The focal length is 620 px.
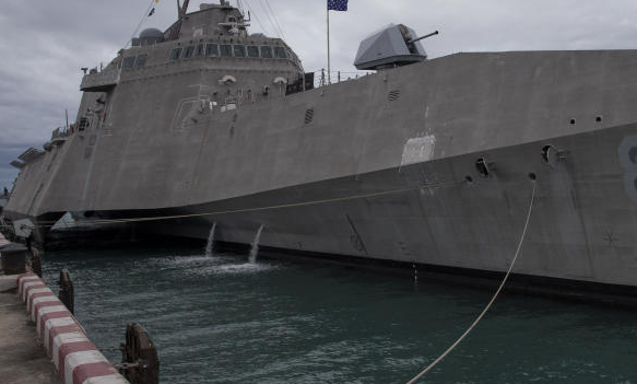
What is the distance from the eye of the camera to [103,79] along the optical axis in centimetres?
2255

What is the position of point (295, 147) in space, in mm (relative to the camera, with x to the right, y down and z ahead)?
(-506, -1038, 14290)

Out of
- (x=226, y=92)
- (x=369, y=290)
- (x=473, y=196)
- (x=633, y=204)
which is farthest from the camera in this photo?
(x=226, y=92)

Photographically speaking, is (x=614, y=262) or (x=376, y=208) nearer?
(x=614, y=262)

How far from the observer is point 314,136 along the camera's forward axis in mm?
13837

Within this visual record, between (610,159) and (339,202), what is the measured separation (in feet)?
19.3

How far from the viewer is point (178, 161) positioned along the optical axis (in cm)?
1870

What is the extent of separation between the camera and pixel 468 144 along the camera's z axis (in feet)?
33.4

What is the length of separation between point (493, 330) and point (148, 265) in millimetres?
11700

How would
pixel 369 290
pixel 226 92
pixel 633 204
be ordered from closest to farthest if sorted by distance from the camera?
pixel 633 204 → pixel 369 290 → pixel 226 92

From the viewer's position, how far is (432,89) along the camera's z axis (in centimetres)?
1125

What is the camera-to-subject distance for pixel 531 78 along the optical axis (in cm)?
951

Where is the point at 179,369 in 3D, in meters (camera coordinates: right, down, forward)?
(-1.72, 2.22, 8.27)

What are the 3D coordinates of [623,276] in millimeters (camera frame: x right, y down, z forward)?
(4608, 1286, 8989)

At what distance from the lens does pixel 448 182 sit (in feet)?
34.8

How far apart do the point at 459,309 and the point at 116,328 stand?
5.63 m

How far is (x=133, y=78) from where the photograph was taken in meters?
21.3

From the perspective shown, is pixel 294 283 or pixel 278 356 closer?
pixel 278 356

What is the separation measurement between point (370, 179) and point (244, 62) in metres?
9.59

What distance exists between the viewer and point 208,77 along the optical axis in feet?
63.7

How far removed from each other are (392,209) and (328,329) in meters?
3.03

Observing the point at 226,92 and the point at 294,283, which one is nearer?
the point at 294,283

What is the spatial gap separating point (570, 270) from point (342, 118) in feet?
18.9
